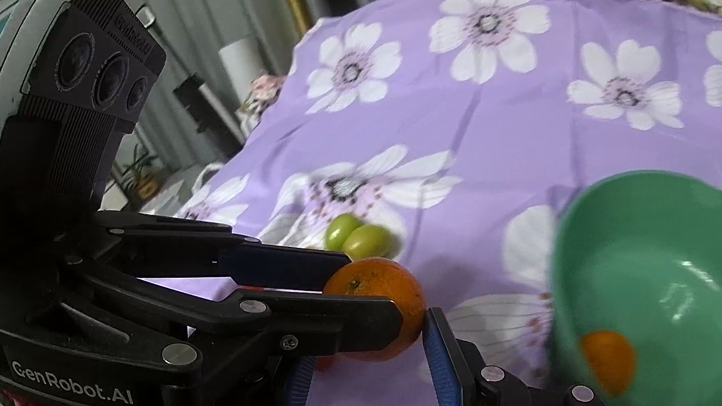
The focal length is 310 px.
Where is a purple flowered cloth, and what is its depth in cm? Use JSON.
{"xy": [453, 119], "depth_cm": 41.3}
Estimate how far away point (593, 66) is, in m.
0.366
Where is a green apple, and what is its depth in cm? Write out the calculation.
Location: (372, 240)
Edge pixels: (342, 245), (392, 238)
Size in pixels = √((392 − 342)² + (245 − 238)²) = 50 px
Real size ≈ 4.2 cm
Depth = focal length × real size / size in pixels = 310 × 4.2 / 50 = 26.0 cm
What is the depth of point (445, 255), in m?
0.242
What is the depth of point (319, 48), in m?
0.614
